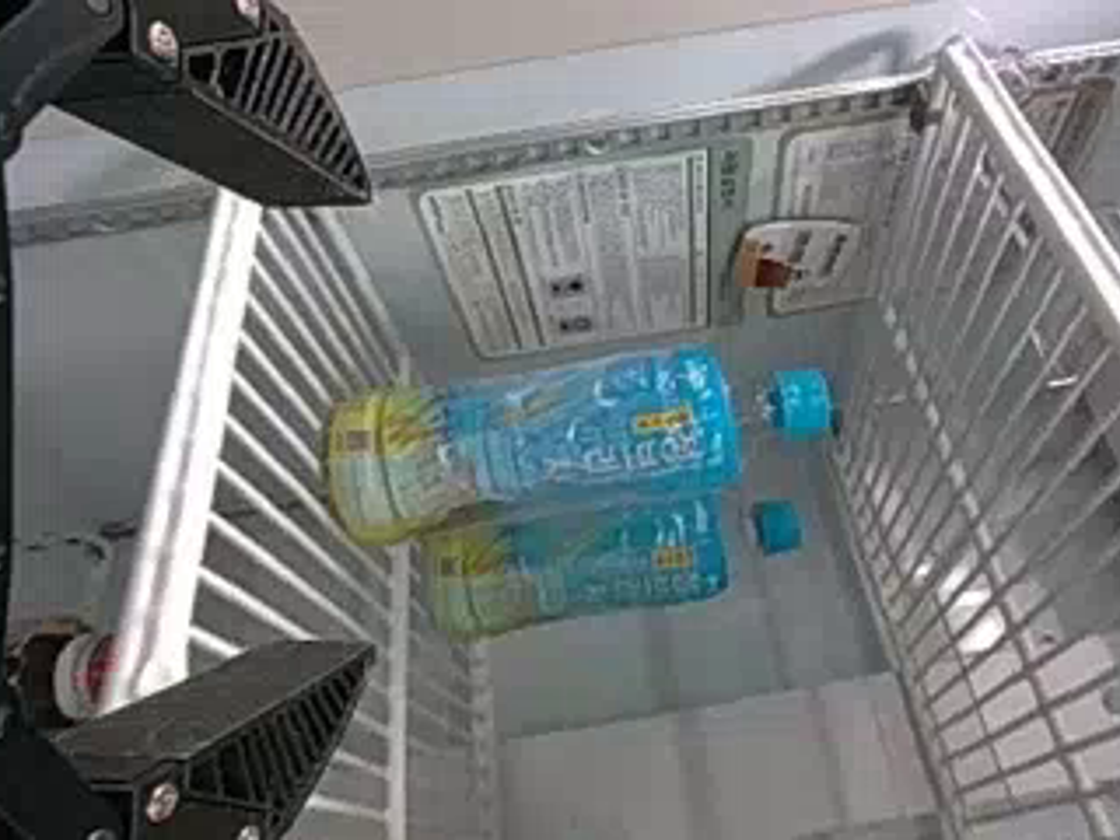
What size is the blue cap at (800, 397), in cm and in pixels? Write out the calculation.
Real size ≈ 2.9 cm
Edges: (798, 373), (806, 439)
Apparent size = √((806 - 798)² + (439 - 373)²) = 66 px
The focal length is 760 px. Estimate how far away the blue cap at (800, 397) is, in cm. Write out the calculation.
Depth = focal length × real size / apparent size = 760 × 2.9 / 66 = 33.4 cm
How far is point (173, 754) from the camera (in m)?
0.111
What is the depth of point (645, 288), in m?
0.436
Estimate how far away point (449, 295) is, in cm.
41.8
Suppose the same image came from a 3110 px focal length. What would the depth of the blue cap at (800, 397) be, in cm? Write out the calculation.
Depth = focal length × real size / apparent size = 3110 × 2.9 / 66 = 136.7 cm
